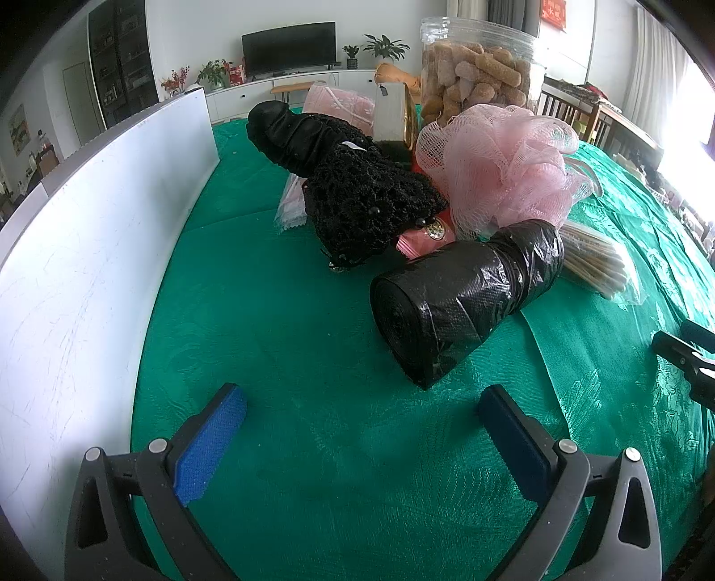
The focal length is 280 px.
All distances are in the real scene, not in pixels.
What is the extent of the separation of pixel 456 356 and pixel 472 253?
0.145ft

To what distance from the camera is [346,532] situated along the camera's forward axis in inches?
3.00

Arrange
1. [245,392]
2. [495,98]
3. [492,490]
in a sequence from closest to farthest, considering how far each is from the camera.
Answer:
[492,490] → [245,392] → [495,98]

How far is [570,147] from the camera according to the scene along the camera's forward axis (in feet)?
0.340

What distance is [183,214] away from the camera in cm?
19.2

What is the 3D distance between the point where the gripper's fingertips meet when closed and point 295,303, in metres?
0.050

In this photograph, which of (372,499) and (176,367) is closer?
(372,499)

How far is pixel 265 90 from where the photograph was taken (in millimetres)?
1836

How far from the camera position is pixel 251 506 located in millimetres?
81

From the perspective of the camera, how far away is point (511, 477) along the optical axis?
86mm

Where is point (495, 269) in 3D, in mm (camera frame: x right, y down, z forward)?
(56, -16, 107)

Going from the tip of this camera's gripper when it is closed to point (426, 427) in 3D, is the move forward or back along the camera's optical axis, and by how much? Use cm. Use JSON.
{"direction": "back", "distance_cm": 2.9}

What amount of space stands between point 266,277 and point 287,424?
83mm

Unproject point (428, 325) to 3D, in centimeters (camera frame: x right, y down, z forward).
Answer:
(2.3, 0.7, 9.5)

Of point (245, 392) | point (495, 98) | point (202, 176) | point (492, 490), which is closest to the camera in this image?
point (492, 490)

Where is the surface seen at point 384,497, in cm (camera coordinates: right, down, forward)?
(0.8, 7.1, 8.5)

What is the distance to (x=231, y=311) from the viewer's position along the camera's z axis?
0.440ft

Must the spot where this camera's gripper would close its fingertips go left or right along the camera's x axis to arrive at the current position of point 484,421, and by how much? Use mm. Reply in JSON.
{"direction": "right", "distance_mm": 50}

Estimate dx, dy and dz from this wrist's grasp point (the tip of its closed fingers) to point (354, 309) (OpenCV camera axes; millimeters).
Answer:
(-4, -33, 4)

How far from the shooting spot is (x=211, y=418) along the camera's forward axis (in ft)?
0.261

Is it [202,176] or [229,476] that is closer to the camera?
[229,476]

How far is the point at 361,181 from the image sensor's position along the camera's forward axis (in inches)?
4.76

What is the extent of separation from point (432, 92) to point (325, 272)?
8.28 inches

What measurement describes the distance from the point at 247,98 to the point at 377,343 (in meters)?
2.839

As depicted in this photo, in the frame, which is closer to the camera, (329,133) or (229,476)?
(229,476)

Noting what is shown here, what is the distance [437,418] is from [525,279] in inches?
2.97

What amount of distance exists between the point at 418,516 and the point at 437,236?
0.128 m
